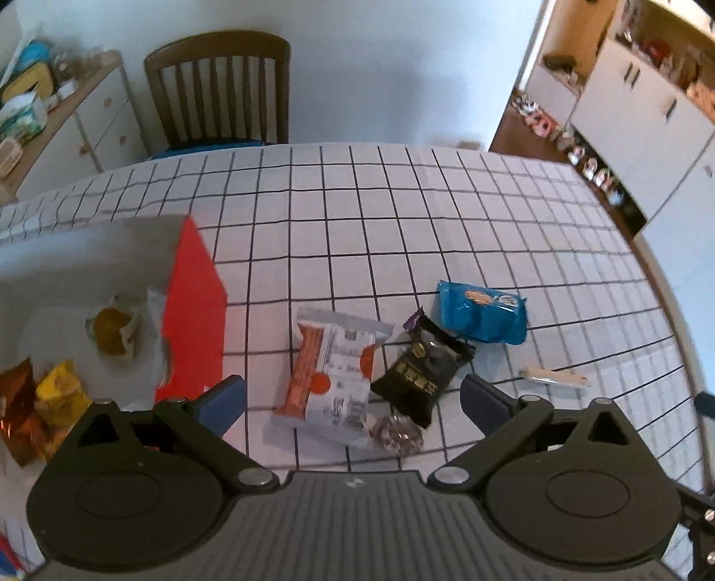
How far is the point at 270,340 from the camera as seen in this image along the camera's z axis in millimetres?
269

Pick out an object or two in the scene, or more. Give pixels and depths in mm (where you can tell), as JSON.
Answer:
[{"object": "blue packet", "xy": [481, 313], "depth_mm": 258}, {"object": "black packet", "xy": [422, 371], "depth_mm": 241}, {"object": "thin wrapped stick", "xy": [554, 378], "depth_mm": 263}, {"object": "red box", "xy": [192, 313], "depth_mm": 193}, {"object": "small clear-wrapped dark sweet", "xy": [400, 436]}, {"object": "white-and-orange packet", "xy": [333, 376], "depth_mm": 233}]

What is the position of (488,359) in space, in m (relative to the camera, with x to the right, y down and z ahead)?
(0.119, 0.054, 0.275)

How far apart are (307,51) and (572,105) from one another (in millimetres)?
2081

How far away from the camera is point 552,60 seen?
177.7cm

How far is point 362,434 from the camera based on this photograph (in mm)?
219

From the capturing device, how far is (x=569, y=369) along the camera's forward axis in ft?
0.90

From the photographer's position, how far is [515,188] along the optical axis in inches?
15.73

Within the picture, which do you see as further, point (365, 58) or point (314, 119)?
point (314, 119)

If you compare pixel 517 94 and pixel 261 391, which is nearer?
pixel 261 391

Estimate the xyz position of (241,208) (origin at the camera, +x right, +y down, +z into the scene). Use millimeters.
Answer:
(-120, -96, 337)

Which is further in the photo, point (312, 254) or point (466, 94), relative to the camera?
point (466, 94)

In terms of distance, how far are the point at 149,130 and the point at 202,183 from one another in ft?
2.61

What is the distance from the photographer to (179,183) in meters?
0.35

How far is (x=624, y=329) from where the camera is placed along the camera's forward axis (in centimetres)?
30.3

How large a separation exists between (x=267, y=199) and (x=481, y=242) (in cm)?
23.8

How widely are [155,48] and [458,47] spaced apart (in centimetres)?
90.4

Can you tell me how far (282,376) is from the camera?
25.5cm
